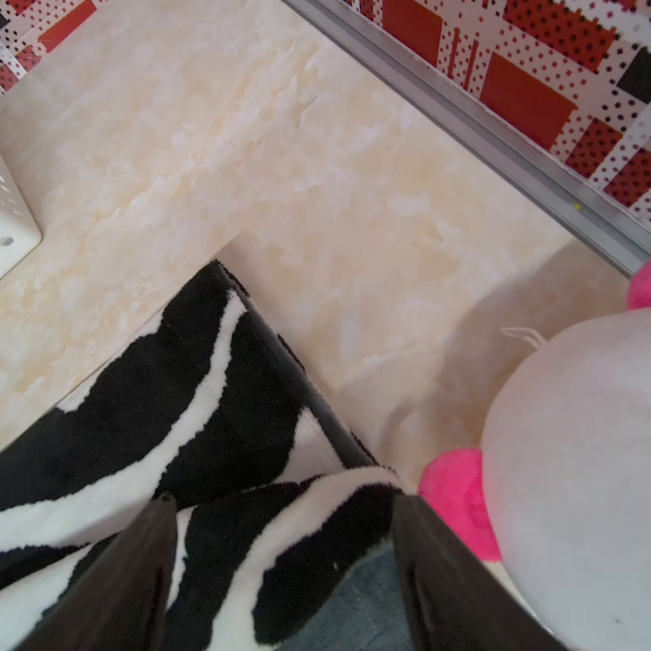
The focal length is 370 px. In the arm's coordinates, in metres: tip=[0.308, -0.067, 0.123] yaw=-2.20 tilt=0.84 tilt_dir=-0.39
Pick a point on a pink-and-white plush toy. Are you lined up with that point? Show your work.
Pink-and-white plush toy: at (625, 489)
Going straight down, the gripper lands at: (316, 505)
Gap right in the image: about 0.098 m
Gap up in the image: about 0.010 m
Image right, in the arm's axes = (cos(yaw), sin(yaw)) = (cos(-2.20), sin(-2.20)) = (-0.589, -0.808)
Image up, in the arm's axes = (-sin(yaw), cos(yaw)) = (0.808, -0.589)
Move = gap right * image right + gap up * image up = 0.098 * (-0.589, -0.808) + 0.010 * (0.808, -0.589) = (-0.050, -0.085) m
Goal = tip + move = (0.308, -0.067) + (-0.050, -0.085) = (0.258, -0.152) m
Distance to move = sqrt((-0.050)^2 + (-0.085)^2) = 0.099 m
Lined up (within 0.02 m)? 0.099 >= 0.02, so no
